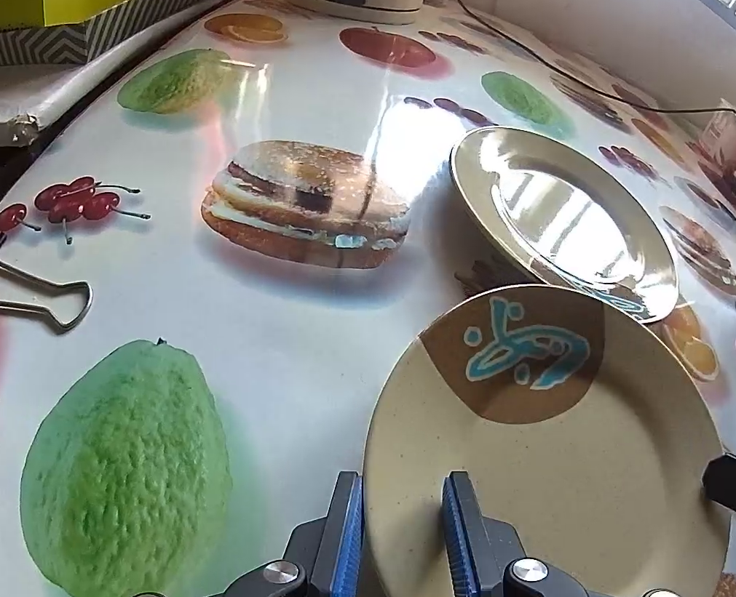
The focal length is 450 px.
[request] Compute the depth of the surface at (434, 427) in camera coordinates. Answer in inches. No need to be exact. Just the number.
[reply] 5
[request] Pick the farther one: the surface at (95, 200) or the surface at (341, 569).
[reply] surface at (95, 200)
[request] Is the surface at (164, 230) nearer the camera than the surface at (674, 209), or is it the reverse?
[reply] surface at (164, 230)
